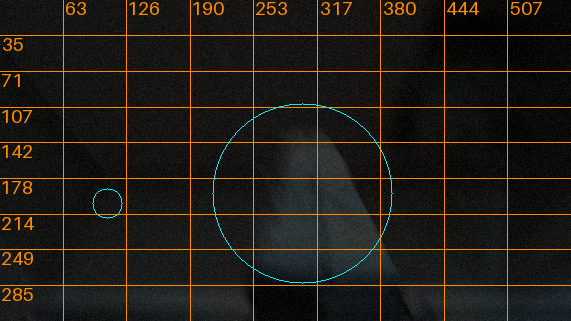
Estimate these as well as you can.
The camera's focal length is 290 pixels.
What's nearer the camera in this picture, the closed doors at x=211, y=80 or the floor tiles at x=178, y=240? the closed doors
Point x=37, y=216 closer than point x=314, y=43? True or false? false
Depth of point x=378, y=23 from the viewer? ~543 mm
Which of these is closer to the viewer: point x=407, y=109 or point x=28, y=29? point x=28, y=29
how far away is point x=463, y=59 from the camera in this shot ~871 mm
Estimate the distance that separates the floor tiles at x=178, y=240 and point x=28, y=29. ~575 mm
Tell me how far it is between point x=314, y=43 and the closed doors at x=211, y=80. ~235 mm
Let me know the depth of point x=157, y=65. ~611 mm
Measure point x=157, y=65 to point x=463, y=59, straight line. ~852 mm
